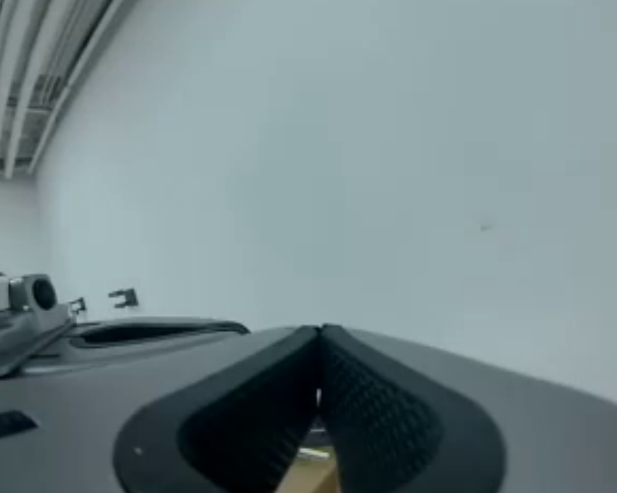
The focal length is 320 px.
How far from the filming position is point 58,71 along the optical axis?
164.4cm

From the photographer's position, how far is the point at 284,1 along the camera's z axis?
0.738 meters

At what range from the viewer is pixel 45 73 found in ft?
5.281

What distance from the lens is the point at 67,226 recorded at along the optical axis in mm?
2218

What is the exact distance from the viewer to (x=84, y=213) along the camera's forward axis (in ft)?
6.300

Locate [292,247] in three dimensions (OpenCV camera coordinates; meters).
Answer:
(-0.045, 0.004, 0.911)

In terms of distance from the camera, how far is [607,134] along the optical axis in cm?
42.9

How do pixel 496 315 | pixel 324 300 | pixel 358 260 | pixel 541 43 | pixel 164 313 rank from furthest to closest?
pixel 164 313
pixel 324 300
pixel 358 260
pixel 496 315
pixel 541 43

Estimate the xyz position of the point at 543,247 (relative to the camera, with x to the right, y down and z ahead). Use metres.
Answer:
(0.458, 0.022, 0.551)

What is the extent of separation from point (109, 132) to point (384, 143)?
152.4cm

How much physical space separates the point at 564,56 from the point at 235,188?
0.931 metres

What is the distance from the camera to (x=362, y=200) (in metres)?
0.752

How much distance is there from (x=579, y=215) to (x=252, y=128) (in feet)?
2.797

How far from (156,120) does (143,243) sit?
1.881 feet

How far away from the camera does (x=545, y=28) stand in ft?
1.412

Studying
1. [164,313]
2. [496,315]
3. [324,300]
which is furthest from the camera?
[164,313]

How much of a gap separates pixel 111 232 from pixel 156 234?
0.530 m

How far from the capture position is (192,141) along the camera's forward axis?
107.7 cm

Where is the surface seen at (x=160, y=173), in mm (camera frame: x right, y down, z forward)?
(-610, -281, 1239)

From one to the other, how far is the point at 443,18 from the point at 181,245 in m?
1.163

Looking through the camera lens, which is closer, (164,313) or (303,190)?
(303,190)

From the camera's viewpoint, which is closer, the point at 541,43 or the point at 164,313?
the point at 541,43

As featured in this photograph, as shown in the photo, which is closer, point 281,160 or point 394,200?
point 394,200
